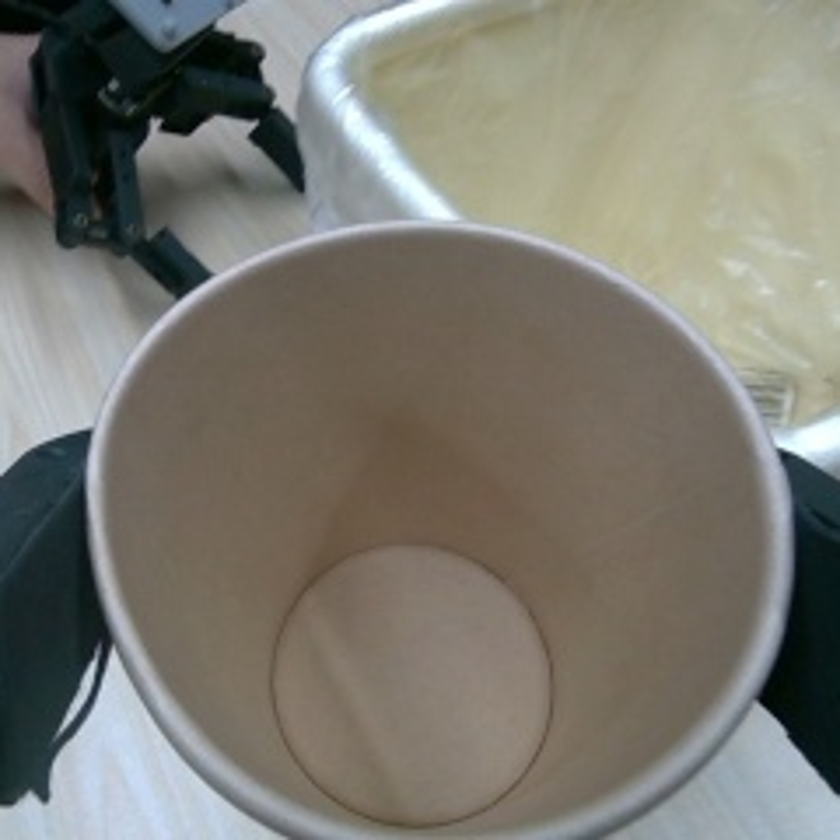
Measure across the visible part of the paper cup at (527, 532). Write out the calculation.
Real span ≈ 6.7 cm
Edges: (92, 532), (789, 532)
Span in the image = 789 − 92 = 697 px
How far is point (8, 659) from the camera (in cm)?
6.5
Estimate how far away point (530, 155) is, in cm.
25.6
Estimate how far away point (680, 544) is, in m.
0.09
